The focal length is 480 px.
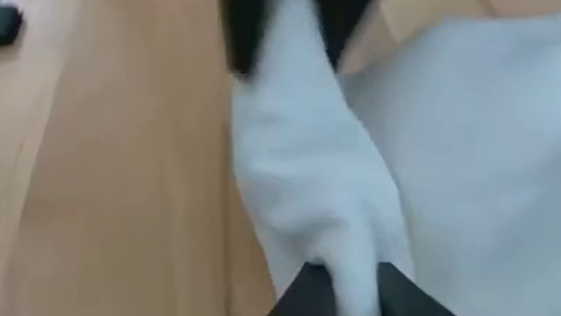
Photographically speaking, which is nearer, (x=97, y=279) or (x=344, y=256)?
(x=344, y=256)

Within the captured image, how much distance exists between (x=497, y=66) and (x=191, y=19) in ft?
0.393

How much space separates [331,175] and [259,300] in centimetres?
3.8

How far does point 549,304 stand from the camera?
11.1 cm

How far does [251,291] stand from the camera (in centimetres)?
12.4

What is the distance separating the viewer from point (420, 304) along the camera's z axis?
0.259 feet

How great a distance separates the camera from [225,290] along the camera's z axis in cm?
12.5

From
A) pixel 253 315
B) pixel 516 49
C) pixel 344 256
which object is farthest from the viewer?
pixel 516 49

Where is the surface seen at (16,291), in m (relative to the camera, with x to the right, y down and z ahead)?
(-0.071, 0.036, 0.130)

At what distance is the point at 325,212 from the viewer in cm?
10.4

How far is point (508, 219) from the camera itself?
0.124m

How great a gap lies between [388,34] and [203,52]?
0.071 m

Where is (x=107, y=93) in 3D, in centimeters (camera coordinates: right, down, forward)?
(-6.2, -2.3, 17.9)

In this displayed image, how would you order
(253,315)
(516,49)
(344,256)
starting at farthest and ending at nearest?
(516,49), (253,315), (344,256)

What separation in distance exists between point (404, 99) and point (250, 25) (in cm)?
5.5

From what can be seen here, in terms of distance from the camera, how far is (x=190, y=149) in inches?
6.22

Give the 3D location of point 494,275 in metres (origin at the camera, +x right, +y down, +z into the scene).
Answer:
(0.055, 0.030, 0.117)

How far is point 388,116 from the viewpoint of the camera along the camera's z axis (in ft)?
0.486

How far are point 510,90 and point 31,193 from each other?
15.4 cm

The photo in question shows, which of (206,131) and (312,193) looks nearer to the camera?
(312,193)

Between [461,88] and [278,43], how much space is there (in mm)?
62

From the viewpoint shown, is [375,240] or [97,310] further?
[97,310]

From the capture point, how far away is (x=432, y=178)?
0.133 meters
